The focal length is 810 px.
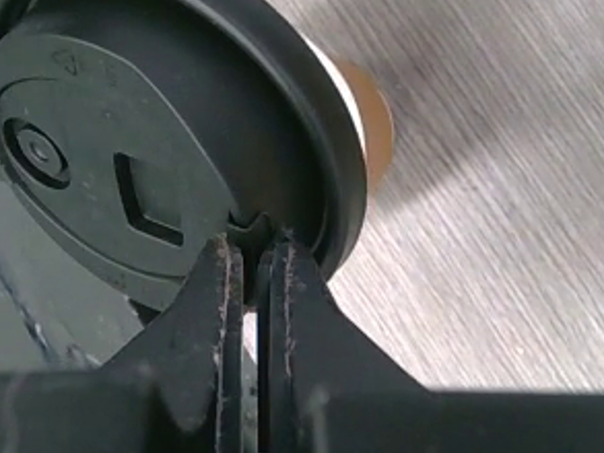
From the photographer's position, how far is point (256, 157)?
136 millimetres

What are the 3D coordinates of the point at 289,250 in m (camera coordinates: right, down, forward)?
(-0.002, 0.004, 0.138)

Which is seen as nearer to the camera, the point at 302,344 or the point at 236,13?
the point at 302,344

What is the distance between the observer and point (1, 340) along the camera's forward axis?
0.42 metres

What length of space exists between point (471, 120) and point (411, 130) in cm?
2.4

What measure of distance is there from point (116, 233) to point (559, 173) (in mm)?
201

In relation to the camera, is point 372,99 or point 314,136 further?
point 372,99

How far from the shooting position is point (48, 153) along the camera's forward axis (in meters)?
0.16

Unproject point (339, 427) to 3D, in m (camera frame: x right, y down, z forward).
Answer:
(0.002, 0.010, 0.042)

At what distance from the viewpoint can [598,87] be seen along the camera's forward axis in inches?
11.79

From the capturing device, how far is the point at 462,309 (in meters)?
0.33

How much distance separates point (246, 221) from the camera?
0.14 meters

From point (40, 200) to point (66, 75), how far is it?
0.04 m

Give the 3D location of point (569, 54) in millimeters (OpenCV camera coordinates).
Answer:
(101, -65, 301)

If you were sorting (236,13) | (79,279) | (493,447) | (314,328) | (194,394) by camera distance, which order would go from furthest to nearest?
(79,279), (236,13), (314,328), (194,394), (493,447)

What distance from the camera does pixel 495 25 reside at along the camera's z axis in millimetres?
309

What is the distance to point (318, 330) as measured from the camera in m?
0.10

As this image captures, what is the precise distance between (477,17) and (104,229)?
200mm

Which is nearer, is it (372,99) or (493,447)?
(493,447)

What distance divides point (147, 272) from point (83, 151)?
1.21 inches

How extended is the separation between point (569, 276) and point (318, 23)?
14.3 cm

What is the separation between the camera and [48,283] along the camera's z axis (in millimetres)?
404

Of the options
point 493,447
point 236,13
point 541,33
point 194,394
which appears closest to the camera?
point 493,447
